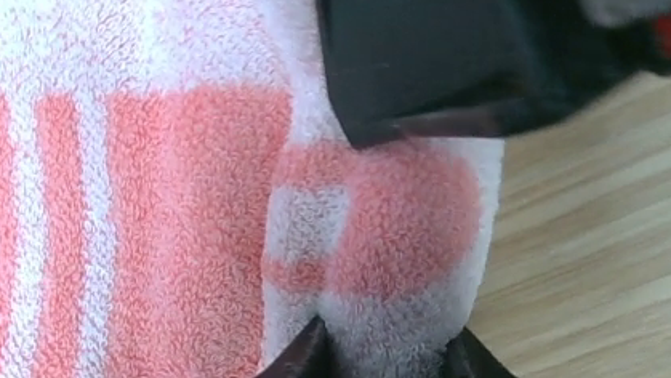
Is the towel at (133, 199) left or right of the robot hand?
left
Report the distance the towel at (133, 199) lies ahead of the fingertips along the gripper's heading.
around 0.024 meters
